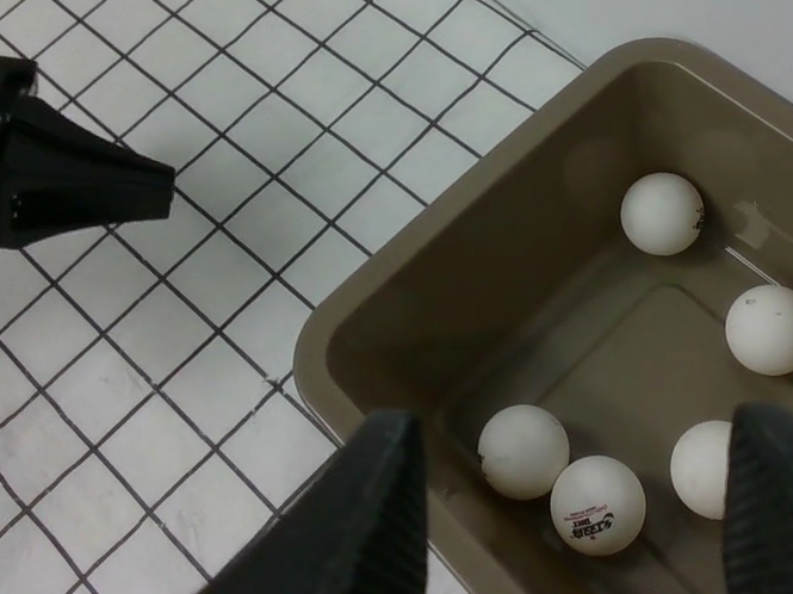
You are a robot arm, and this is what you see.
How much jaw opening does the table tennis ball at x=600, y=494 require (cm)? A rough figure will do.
about 4 centimetres

